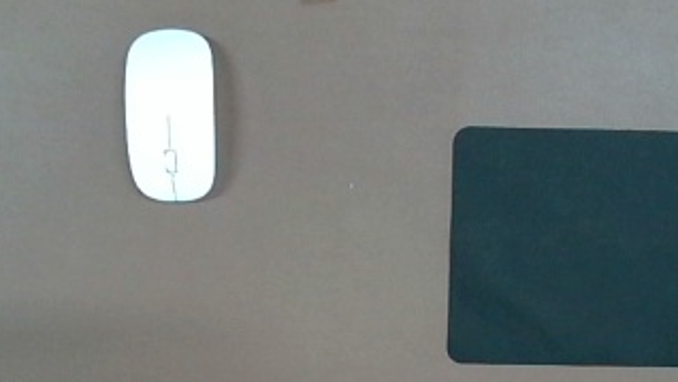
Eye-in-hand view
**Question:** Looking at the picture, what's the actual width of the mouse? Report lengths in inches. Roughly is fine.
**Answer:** 2

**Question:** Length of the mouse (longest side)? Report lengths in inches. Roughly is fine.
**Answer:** 4

